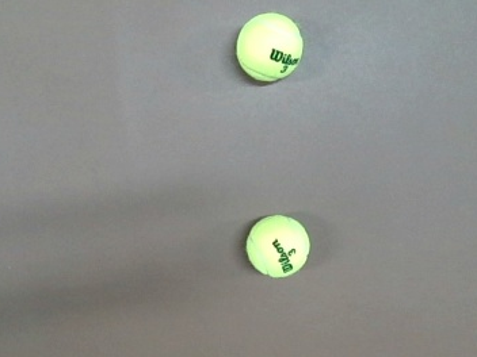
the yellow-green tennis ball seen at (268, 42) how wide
0.066 m
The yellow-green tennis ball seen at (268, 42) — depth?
0.513 m
